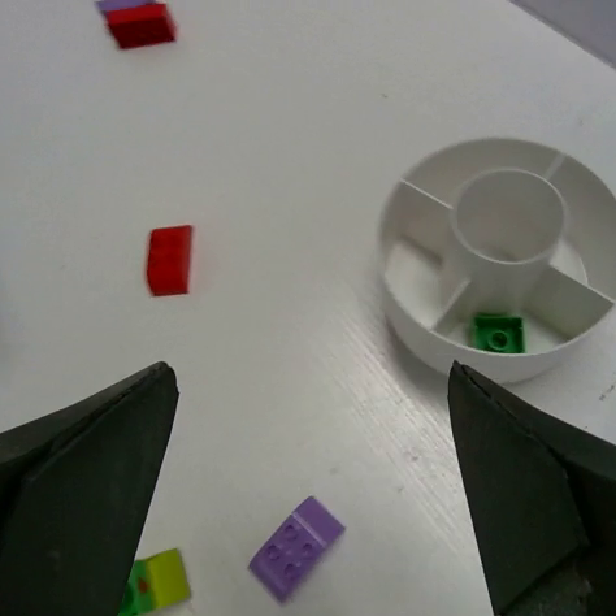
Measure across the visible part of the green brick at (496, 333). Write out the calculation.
True size: about 3.4 cm
Edge pixels: (469, 333), (523, 333)
Size in pixels = 523 - 469 = 54 px
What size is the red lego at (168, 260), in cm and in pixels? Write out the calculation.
True size: about 5.6 cm
Edge pixels: (165, 294), (172, 228)
Size in pixels = sqrt((172 - 165)^2 + (294 - 228)^2) = 66 px
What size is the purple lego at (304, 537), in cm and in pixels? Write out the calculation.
True size: about 6.0 cm
Edge pixels: (264, 584), (328, 511)
Size in pixels = sqrt((328 - 264)^2 + (584 - 511)^2) = 97 px
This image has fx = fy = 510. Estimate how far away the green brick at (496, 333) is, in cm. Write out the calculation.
Depth = focal length * true size / size in pixels = 510 * 3.4 / 54 = 32.1 cm
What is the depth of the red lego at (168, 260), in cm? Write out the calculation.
Depth = focal length * true size / size in pixels = 510 * 5.6 / 66 = 43.3 cm
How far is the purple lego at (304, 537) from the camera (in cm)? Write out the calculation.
Depth = focal length * true size / size in pixels = 510 * 6.0 / 97 = 31.5 cm
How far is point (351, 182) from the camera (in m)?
0.443
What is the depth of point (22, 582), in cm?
7.8
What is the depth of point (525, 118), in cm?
44.2
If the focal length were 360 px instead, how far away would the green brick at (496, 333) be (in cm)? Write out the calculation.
Depth = focal length * true size / size in pixels = 360 * 3.4 / 54 = 22.7 cm
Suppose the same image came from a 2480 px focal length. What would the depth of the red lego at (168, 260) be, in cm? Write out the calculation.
Depth = focal length * true size / size in pixels = 2480 * 5.6 / 66 = 210.4 cm
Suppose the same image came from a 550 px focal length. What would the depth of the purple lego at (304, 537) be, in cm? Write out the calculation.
Depth = focal length * true size / size in pixels = 550 * 6.0 / 97 = 34.0 cm
